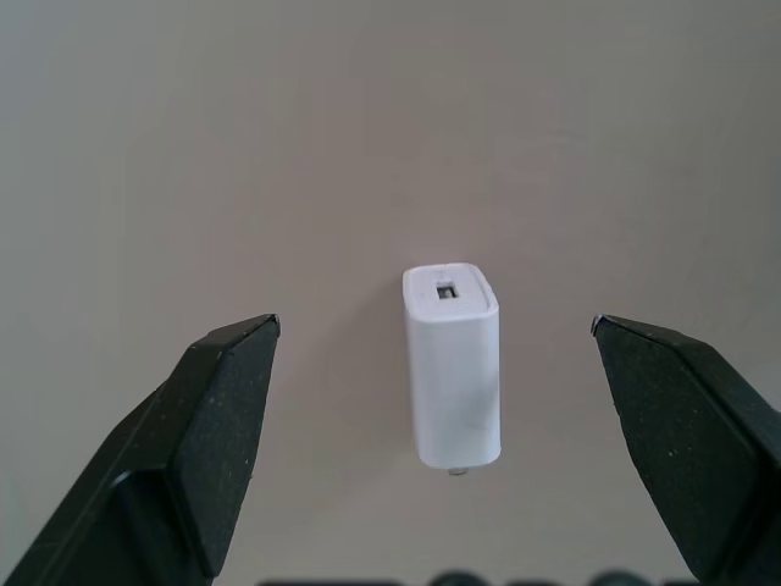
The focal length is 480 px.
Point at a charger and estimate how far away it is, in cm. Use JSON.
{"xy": [452, 305], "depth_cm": 12.2}
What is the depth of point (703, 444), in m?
0.069
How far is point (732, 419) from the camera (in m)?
0.064
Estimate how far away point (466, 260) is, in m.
0.157
